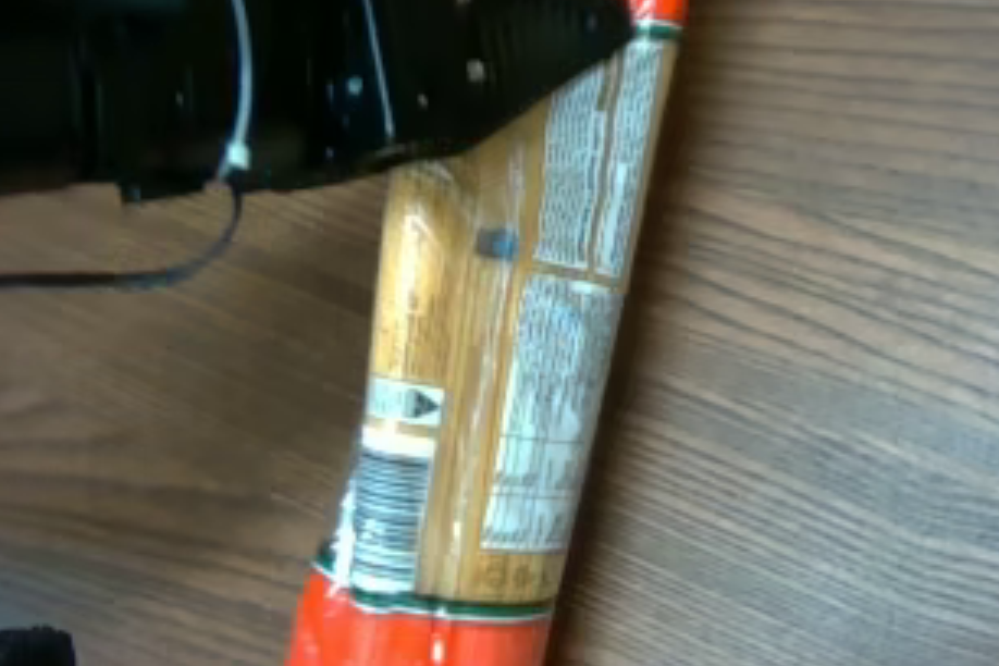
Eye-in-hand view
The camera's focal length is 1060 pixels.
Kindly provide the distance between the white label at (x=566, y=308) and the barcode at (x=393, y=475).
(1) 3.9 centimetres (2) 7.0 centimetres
2
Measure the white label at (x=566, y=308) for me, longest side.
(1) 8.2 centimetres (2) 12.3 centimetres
1
